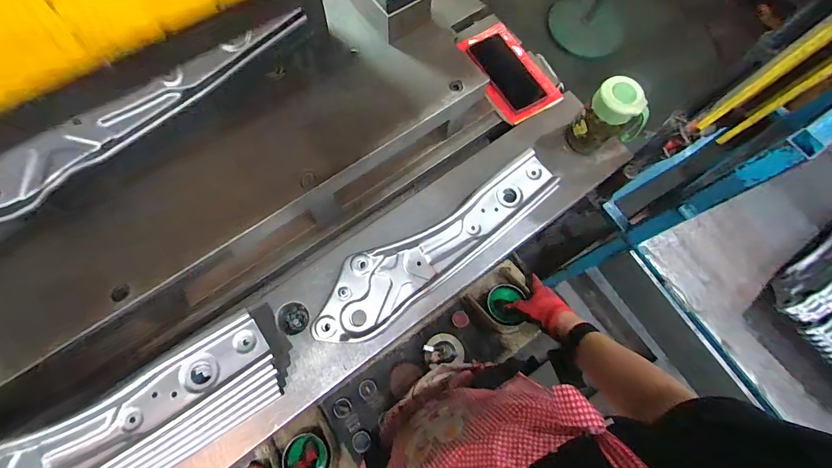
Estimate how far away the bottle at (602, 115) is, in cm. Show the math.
Edges: (636, 80), (580, 154)
Actual size ~ 14.7 cm
Size in pixels = sqrt((636 - 580)**2 + (154 - 80)**2) = 93 px
Focal length ~ 380 px
Depth = focal length * actual size / size in pixels = 380 * 14.7 / 93 = 60.1 cm
